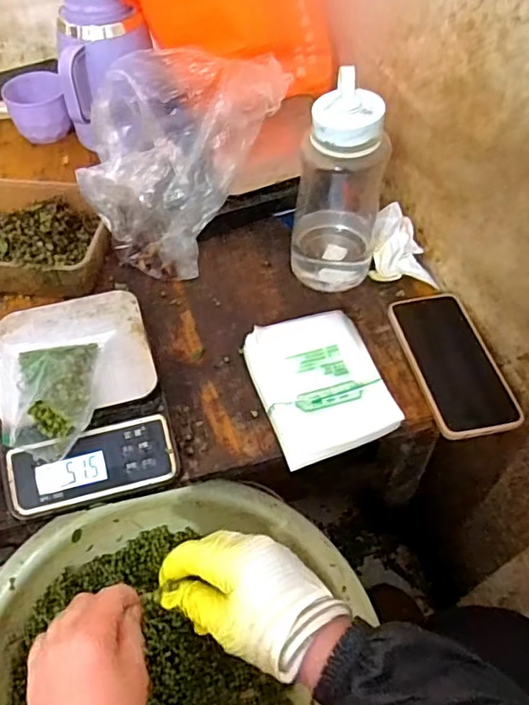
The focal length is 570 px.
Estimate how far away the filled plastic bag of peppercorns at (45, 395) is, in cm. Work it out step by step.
Edge pixels: (51, 348), (51, 462)
True size ≈ 10.1 cm
Size in the image = 462 − 348 = 114 px
Depth = focal length × true size / size in the image = 570 × 10.1 / 114 = 50.5 cm
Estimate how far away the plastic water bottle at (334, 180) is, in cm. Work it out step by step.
Edge pixels: (352, 66), (311, 289)
True size ≈ 23.9 cm
Size in the image = √((352 − 311)² + (289 − 66)²) = 227 px
Depth = focal length × true size / size in the image = 570 × 23.9 / 227 = 60.0 cm
